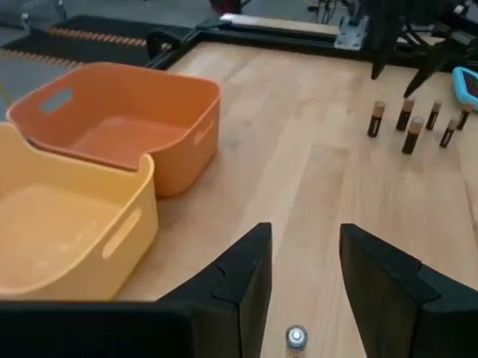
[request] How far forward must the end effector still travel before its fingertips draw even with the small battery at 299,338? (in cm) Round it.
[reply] 7
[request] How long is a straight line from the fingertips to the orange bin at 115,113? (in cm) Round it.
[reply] 43
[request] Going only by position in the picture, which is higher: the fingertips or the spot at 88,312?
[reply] The fingertips
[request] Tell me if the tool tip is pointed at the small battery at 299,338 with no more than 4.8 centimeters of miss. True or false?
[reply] False
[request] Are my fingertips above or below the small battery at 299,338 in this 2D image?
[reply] Above
